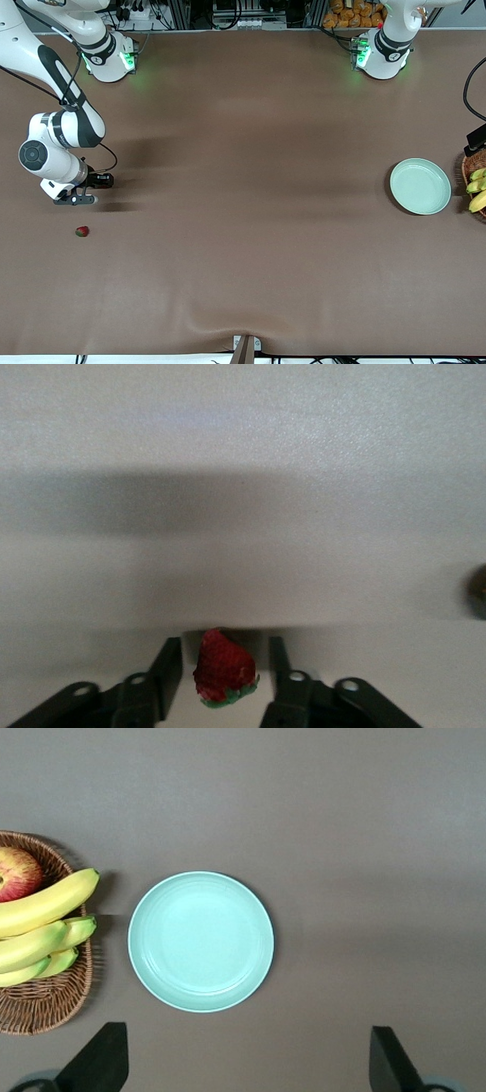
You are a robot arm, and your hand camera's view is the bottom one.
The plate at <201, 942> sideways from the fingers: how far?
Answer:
Left 9 cm
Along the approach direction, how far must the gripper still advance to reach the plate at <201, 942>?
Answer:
41 cm
